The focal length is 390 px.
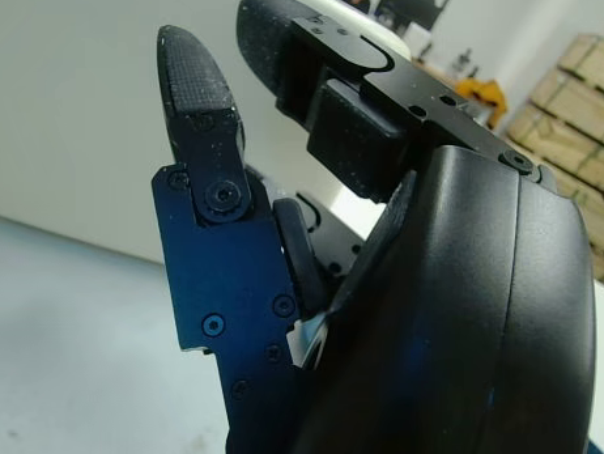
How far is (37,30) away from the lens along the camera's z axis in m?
0.201

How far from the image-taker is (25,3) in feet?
0.636

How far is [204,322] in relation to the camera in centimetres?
7.2

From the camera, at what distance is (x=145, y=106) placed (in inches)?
8.80

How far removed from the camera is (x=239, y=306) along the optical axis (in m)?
0.072

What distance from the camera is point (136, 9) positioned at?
196 mm

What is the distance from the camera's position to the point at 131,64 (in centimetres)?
21.1
